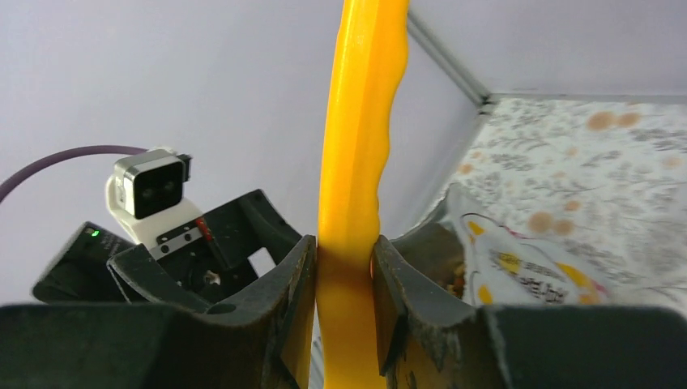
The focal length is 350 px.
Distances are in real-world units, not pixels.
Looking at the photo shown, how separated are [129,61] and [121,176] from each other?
0.434 meters

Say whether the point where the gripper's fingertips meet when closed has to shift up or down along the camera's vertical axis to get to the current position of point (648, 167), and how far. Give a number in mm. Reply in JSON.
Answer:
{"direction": "up", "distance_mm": 63}

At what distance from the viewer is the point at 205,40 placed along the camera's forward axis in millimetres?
605

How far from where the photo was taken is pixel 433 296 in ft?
0.266

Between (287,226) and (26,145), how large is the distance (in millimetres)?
526

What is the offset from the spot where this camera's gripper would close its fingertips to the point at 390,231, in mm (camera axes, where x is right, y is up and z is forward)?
(113, -65, 743)

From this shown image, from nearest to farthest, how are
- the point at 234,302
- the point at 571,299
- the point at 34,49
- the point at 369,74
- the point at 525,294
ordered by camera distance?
1. the point at 234,302
2. the point at 369,74
3. the point at 525,294
4. the point at 571,299
5. the point at 34,49

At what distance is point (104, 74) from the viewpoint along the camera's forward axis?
0.560 m

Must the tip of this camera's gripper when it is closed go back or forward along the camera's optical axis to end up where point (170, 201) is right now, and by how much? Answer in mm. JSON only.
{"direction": "forward", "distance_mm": 126}

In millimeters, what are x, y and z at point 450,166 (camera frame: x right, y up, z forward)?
(245, 76, 831)

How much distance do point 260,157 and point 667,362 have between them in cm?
70.7

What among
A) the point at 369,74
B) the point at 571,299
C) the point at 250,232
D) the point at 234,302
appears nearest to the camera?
the point at 234,302

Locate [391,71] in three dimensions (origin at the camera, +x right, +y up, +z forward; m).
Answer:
(0.014, 0.040, 0.111)

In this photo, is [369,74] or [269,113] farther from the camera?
[269,113]

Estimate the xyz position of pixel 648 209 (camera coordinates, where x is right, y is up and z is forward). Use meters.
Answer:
(0.416, -0.015, 0.478)

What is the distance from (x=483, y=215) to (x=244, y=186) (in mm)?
482

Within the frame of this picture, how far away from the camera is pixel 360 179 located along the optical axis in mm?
122

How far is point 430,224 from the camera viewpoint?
37.7 cm

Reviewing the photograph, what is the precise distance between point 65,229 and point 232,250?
0.509 meters

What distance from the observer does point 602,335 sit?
32 millimetres

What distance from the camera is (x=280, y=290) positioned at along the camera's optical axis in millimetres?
86

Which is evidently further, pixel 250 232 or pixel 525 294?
pixel 525 294

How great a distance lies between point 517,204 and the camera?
2.096 ft

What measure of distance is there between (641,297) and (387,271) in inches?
19.90

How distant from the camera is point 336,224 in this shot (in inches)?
4.98

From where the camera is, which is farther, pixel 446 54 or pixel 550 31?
pixel 446 54

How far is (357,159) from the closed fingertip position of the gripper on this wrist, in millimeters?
44
